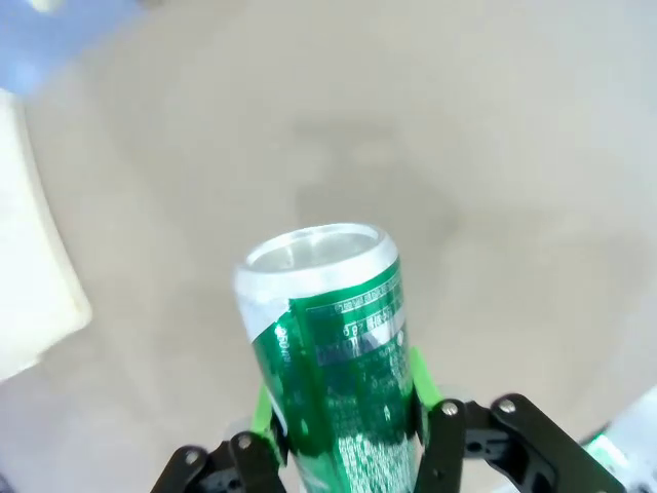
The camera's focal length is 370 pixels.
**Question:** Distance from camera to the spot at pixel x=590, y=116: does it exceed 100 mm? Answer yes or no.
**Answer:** Yes.

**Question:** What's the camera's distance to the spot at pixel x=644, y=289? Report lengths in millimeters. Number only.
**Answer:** 319

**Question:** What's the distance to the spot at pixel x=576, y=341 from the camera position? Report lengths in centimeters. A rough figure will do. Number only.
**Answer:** 33

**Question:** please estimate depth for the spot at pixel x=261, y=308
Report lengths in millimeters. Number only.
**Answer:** 106

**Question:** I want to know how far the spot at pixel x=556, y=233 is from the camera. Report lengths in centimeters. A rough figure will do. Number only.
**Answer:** 30

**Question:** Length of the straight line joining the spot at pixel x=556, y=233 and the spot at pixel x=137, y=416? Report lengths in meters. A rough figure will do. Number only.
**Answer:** 0.45

